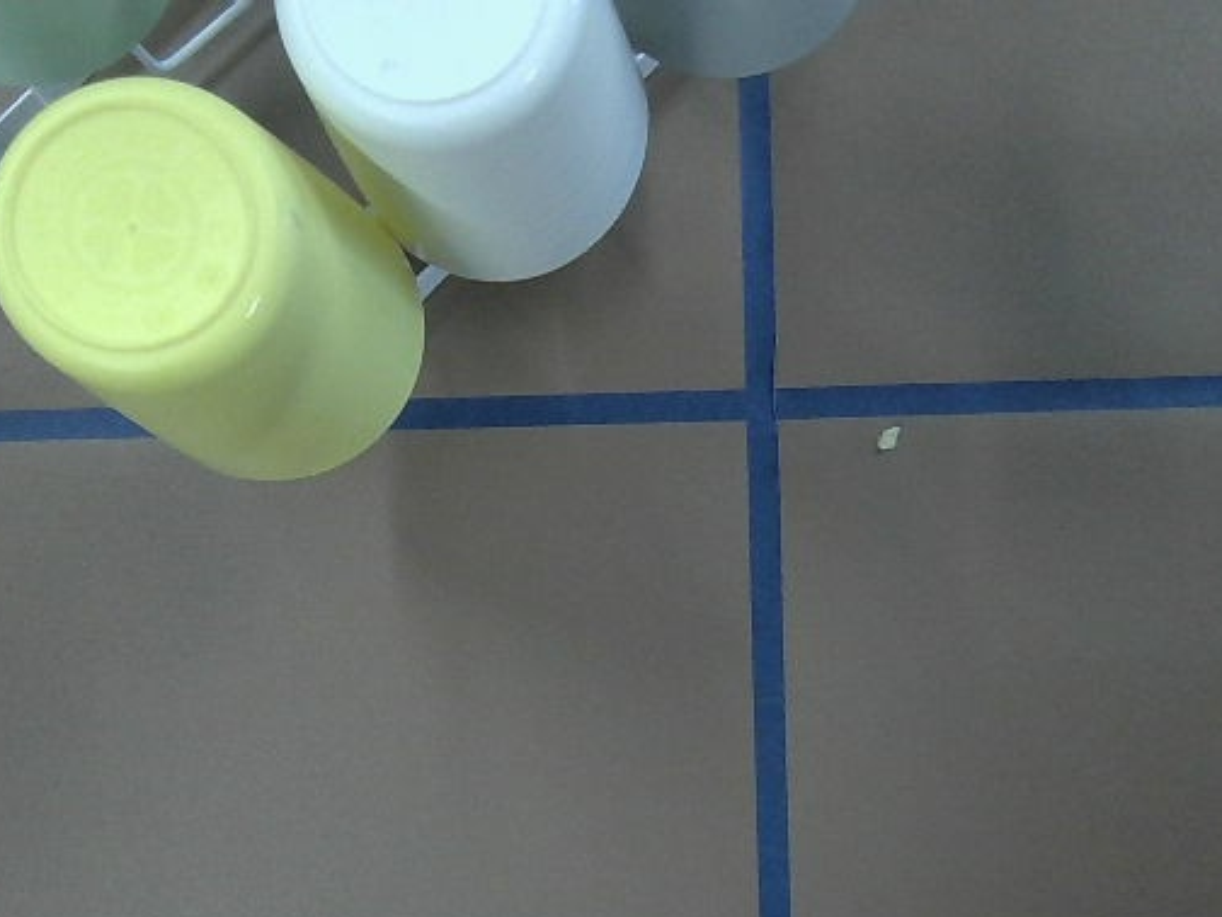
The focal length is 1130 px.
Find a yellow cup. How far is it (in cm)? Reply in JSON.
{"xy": [175, 260], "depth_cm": 19.9}
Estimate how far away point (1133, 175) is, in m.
0.35
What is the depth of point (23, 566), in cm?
35.8
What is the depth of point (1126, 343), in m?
0.35
